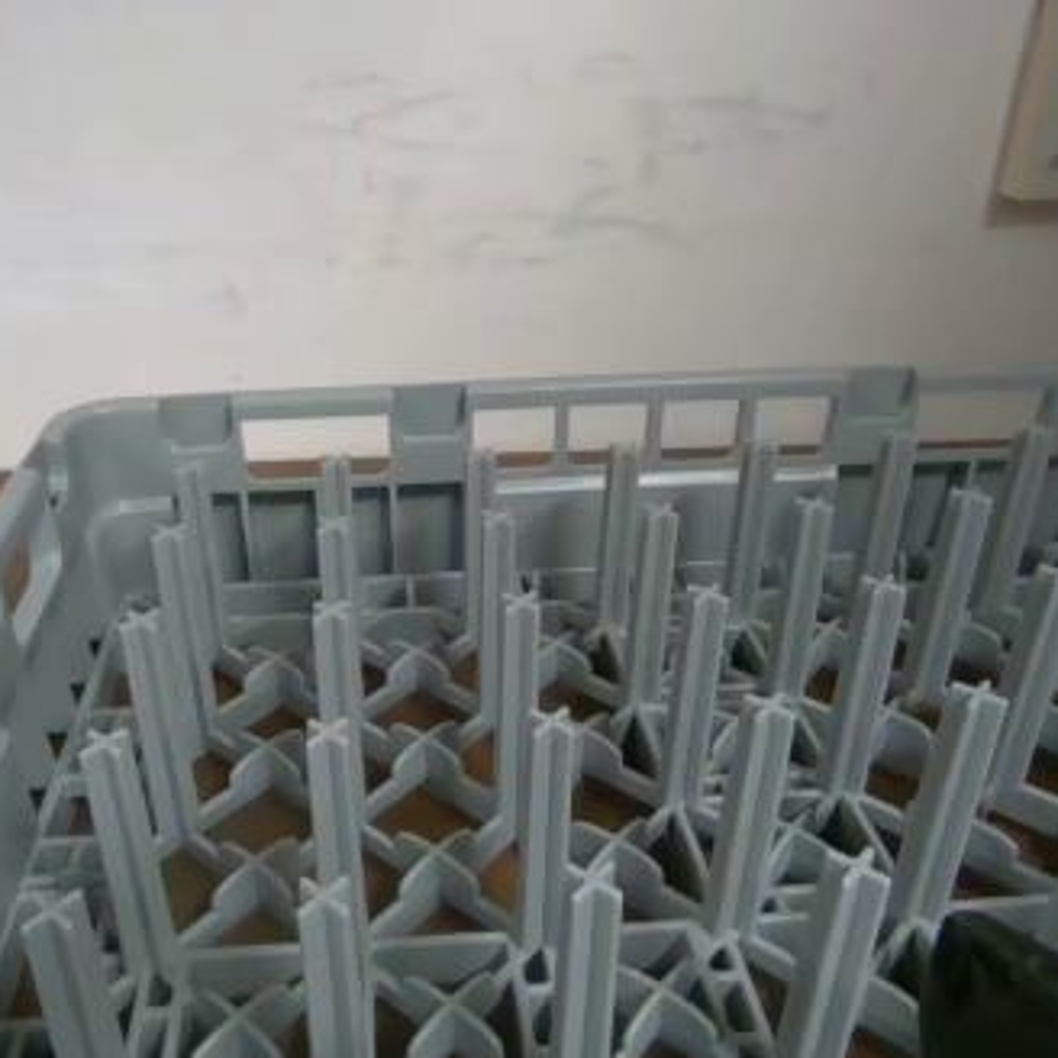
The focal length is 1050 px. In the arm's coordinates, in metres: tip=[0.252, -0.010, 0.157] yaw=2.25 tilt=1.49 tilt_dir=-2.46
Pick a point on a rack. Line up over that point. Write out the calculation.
Rack: pixel (691, 743)
Spot straight below the gripper: below the image
Error right in the image ≈ 0.081 m
Error up in the image ≈ 0.202 m
Image right, in the arm's axes = (cos(yaw), sin(yaw)) = (cos(2.25), sin(2.25)) = (-0.628, 0.778)
Image up, in the arm's axes = (-sin(yaw), cos(yaw)) = (-0.778, -0.628)
Move = error right * image right + error up * image up = 0.081 * (-0.628, 0.778) + 0.202 * (-0.778, -0.628) = (-0.208, -0.064) m
New position = tip + move = (0.252, -0.010) + (-0.208, -0.064) = (0.044, -0.074) m
Distance to move = sqrt((-0.208)^2 + (-0.064)^2) = 0.218 m
Lined up already (within 0.02 m)? 0.218 >= 0.02, so no
